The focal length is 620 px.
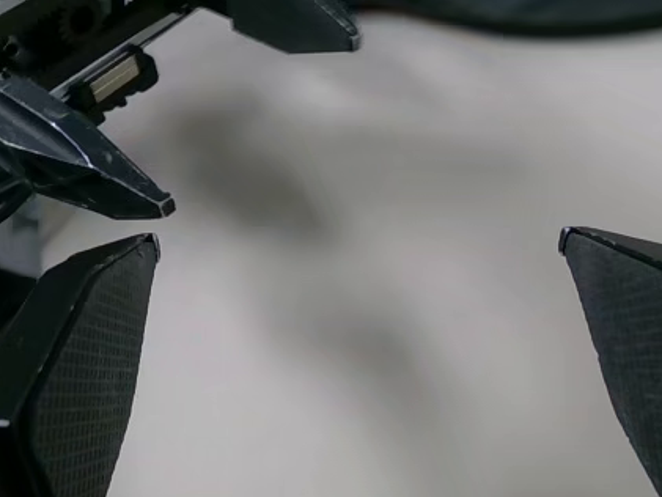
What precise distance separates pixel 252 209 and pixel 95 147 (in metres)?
0.132

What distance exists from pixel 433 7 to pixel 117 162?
9.03 inches

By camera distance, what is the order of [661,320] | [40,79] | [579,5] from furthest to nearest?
[579,5]
[40,79]
[661,320]

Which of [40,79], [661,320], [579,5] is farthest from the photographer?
[579,5]

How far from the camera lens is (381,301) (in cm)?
21.4

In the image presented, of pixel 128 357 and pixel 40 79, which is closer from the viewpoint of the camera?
pixel 128 357

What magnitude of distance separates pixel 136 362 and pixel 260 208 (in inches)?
6.70

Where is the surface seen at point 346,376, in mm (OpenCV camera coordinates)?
(5, 40, 199)

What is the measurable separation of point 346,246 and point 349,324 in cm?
3.5

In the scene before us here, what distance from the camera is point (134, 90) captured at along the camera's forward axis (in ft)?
0.655

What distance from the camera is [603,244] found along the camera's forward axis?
0.311 ft

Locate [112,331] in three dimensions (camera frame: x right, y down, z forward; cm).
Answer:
(-2.9, 1.1, 8.0)

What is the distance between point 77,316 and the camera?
0.228 feet

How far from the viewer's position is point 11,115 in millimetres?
145

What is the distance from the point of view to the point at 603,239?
9.5 centimetres

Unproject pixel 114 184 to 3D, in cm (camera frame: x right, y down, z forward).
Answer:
(-4.6, -1.3, 12.7)

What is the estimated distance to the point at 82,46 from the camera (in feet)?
0.604

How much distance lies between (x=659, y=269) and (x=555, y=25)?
0.760 ft

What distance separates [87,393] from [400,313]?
5.76 inches

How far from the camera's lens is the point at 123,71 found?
192 millimetres

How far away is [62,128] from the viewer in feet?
0.439

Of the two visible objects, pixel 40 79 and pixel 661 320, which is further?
pixel 40 79
